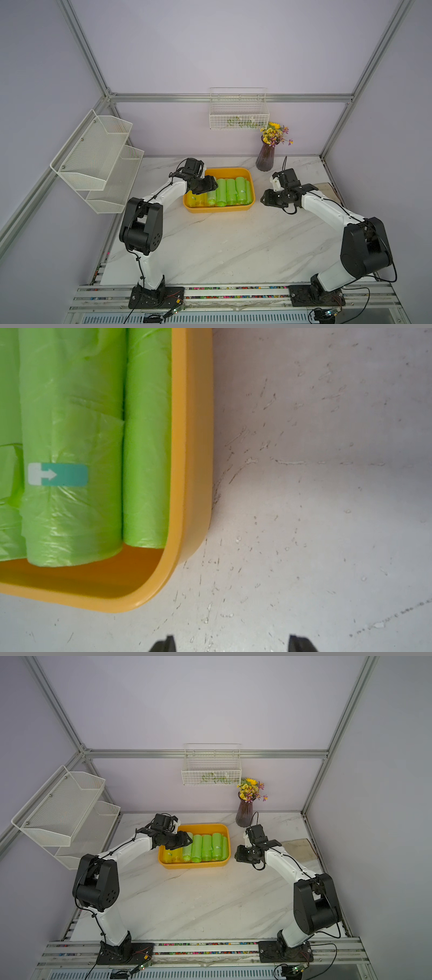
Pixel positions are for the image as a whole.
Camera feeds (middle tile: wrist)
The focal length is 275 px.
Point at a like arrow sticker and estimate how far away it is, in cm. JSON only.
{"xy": [57, 474], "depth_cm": 13.2}
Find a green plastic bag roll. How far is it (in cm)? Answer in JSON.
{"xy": [71, 386], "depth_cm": 13.2}
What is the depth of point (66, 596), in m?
0.162
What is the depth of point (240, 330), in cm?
19.7
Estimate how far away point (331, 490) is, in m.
0.175
